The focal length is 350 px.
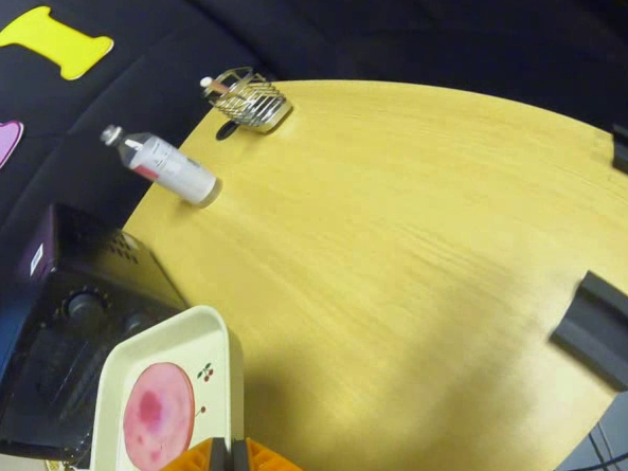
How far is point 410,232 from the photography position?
0.302m

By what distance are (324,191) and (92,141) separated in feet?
2.048

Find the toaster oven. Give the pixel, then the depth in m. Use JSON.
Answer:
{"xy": [70, 333], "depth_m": 0.262}

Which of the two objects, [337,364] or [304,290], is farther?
[304,290]

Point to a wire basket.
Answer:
(246, 97)

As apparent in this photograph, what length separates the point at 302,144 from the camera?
1.496ft

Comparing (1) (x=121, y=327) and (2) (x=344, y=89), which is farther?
(2) (x=344, y=89)

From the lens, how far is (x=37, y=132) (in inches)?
22.66

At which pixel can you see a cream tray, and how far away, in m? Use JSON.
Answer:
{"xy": [174, 355], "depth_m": 0.195}

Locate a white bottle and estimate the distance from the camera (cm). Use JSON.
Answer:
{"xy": [165, 163], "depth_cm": 43.2}

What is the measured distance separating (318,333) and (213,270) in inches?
7.51

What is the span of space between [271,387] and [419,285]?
0.170m

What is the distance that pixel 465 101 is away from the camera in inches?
13.42

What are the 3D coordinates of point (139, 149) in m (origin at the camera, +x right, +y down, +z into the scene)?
(-0.219, -0.141, 0.408)

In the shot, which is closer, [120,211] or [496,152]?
[496,152]

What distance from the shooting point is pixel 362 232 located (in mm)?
330

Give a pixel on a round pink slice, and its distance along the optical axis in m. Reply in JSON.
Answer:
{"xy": [159, 416], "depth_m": 0.165}

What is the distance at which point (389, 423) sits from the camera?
21.9cm

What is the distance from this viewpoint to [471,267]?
0.836 ft

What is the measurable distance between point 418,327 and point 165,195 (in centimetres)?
55.0

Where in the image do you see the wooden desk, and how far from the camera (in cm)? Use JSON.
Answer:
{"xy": [408, 259], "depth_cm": 28.9}

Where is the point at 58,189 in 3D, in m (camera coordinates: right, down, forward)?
(-0.568, -0.155, 0.643)

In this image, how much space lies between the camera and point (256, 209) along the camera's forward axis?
1.439 ft
